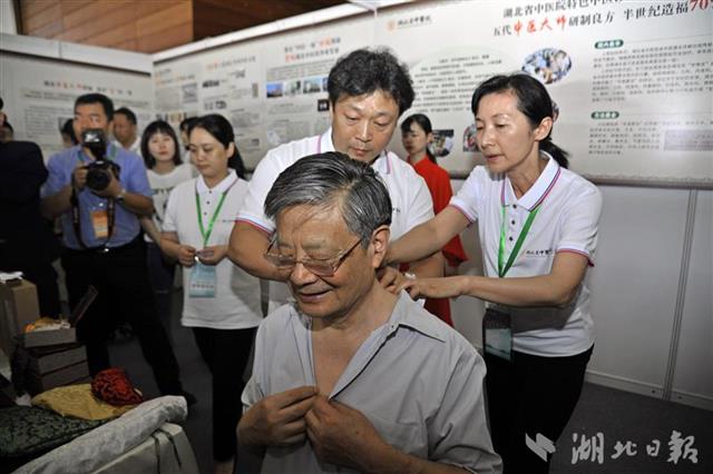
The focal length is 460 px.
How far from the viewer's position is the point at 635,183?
244 centimetres

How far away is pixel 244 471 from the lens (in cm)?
199

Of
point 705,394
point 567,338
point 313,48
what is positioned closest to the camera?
point 567,338

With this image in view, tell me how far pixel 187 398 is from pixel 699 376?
2.77 m

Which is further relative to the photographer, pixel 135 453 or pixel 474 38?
pixel 474 38

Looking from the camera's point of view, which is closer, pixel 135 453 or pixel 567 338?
pixel 135 453

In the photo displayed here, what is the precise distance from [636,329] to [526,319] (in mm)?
1562

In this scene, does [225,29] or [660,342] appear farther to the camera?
[225,29]

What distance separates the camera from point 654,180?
7.82 ft

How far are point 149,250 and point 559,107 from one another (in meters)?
3.23

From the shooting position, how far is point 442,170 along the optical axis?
2797 mm

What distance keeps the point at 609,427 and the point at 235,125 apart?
11.7ft

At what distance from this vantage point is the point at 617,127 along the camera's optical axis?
7.86ft

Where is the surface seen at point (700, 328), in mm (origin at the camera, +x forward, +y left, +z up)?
(2420, -1790, -479)

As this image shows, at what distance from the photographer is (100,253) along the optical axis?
7.88 ft

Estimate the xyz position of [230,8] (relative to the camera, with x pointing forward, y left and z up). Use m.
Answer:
(3.91, 1.06, 1.93)

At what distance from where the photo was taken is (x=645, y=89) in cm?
226

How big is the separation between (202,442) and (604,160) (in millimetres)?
2540

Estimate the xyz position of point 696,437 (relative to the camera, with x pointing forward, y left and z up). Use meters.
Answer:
(2.23, -1.63, -0.97)

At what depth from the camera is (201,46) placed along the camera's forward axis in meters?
4.29

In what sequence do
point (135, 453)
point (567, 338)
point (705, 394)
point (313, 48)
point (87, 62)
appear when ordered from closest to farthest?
1. point (135, 453)
2. point (567, 338)
3. point (705, 394)
4. point (313, 48)
5. point (87, 62)

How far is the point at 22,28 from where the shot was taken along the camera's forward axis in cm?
179

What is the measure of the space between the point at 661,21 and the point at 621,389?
1963mm
